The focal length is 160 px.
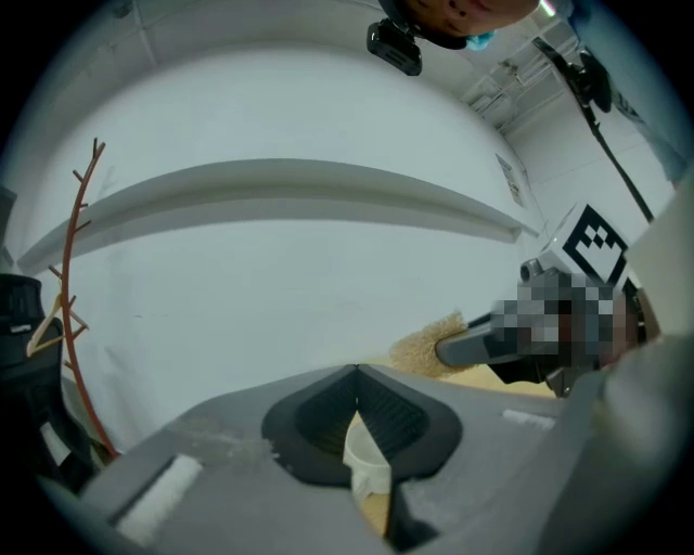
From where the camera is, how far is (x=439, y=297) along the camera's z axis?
0.773 meters

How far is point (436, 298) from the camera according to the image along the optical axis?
76.5cm

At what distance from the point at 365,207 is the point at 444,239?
0.474 metres

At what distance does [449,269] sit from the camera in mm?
808

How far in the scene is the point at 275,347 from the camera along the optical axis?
532mm

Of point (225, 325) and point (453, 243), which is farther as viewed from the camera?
point (453, 243)

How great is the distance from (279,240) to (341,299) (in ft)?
1.054

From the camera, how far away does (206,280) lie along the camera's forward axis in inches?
18.49

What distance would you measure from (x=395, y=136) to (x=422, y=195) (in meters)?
0.311

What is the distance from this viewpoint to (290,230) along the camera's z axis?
0.575 metres

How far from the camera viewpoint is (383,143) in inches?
21.72

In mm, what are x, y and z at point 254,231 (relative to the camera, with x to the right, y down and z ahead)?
(-349, -179, 534)

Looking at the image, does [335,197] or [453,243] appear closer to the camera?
[335,197]

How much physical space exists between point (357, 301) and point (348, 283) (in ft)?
0.265

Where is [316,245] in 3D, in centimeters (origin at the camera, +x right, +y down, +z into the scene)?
(-12.8, -13.2, 60.2)

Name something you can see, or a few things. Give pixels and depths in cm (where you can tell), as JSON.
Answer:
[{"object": "brush", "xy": [429, 345], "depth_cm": 14.2}, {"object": "cup", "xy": [368, 466]}]

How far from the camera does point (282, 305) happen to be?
55.1 cm

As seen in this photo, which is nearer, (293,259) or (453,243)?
(293,259)
